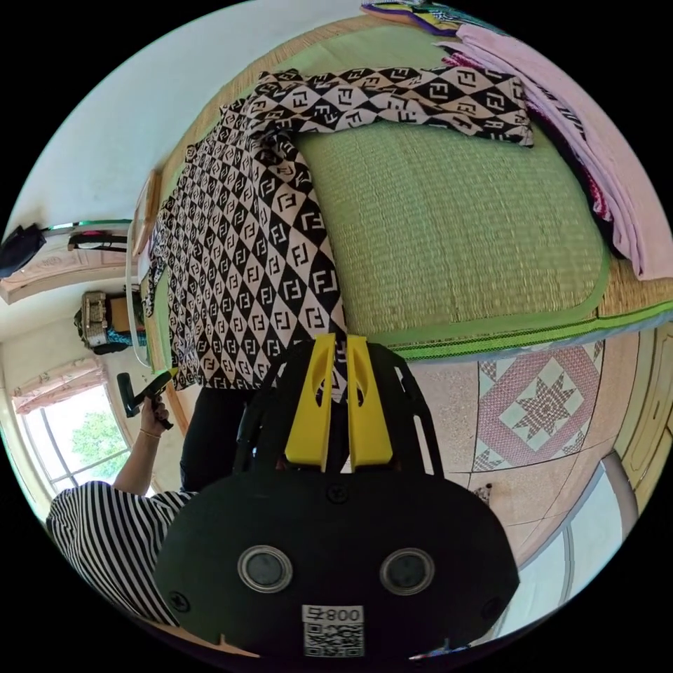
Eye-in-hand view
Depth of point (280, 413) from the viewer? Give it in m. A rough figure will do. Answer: approx. 0.07 m
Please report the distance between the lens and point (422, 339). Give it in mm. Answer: approx. 144 mm
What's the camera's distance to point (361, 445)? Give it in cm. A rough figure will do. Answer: approx. 6 cm
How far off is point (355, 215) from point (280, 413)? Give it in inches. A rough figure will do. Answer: approx. 6 in
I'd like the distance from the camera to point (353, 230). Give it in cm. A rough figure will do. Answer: approx. 15 cm
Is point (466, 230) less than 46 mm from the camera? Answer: no
